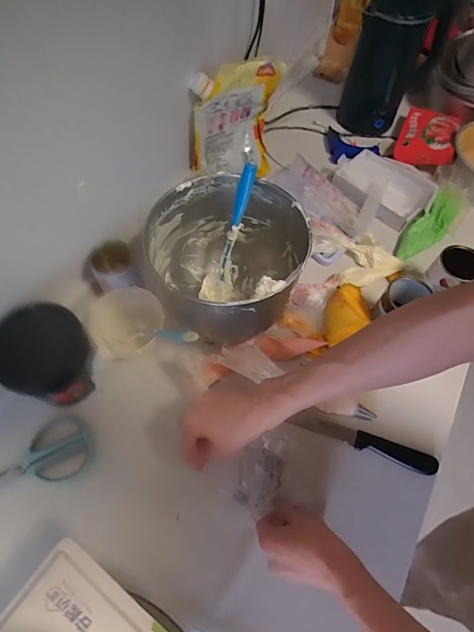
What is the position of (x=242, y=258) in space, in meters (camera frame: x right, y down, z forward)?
(0.009, -0.107, 0.695)

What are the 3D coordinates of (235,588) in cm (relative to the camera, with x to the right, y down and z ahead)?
(-0.3, 36.4, 51.0)

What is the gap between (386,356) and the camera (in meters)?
0.380

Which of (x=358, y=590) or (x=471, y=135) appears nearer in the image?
(x=358, y=590)

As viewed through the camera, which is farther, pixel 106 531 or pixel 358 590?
pixel 106 531

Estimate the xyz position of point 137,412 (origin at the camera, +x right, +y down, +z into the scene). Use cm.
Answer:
(-16.3, 15.6, 60.9)

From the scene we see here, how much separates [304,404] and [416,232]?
0.527m

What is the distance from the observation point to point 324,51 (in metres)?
1.074

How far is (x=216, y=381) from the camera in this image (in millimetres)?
628

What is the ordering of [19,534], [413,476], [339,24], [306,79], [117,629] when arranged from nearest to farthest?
[117,629] < [19,534] < [413,476] < [306,79] < [339,24]

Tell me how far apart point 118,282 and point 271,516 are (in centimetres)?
42.6

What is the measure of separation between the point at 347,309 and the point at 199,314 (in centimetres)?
25.6

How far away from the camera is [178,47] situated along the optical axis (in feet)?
2.629

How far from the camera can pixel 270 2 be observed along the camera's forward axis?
35.50 inches

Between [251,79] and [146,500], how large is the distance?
2.450 feet

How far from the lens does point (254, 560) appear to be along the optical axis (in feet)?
1.732

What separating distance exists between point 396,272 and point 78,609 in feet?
2.294

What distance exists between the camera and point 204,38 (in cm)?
75.1

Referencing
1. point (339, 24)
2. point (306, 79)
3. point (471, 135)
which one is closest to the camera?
point (471, 135)

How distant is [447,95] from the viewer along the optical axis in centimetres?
91.5

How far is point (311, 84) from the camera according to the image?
1029 millimetres

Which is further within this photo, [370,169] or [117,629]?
[370,169]

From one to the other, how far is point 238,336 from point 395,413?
0.910 feet
